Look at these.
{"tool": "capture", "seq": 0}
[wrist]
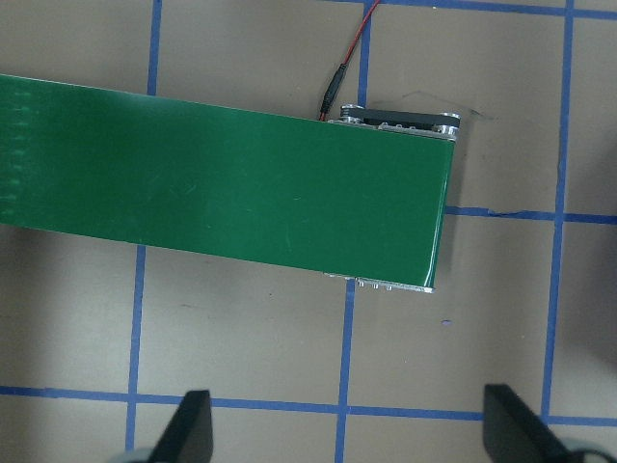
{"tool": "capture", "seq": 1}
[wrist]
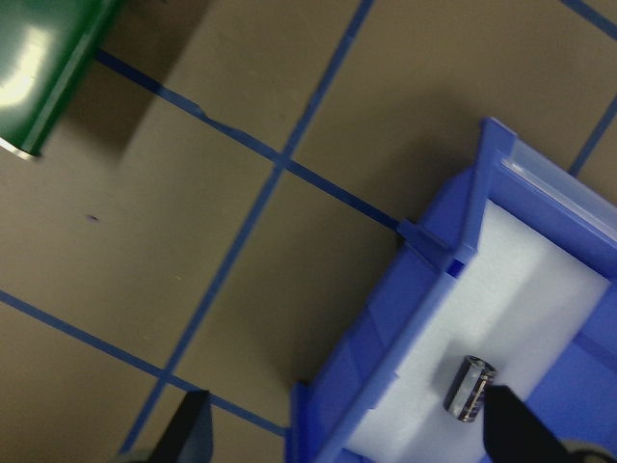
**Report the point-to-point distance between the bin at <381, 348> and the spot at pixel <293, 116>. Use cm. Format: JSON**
{"value_cm": 19.6}

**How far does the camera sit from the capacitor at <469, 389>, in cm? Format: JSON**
{"value_cm": 40.6}

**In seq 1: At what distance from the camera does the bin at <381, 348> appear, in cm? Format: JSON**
{"value_cm": 31.0}

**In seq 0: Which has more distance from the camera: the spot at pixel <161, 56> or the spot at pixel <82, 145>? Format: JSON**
{"value": "spot at pixel <161, 56>"}

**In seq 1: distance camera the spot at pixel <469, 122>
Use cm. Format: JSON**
{"value_cm": 37.5}

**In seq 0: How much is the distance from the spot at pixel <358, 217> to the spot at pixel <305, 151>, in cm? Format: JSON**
{"value_cm": 8.5}

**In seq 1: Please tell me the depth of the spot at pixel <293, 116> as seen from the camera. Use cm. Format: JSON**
{"value_cm": 36.8}

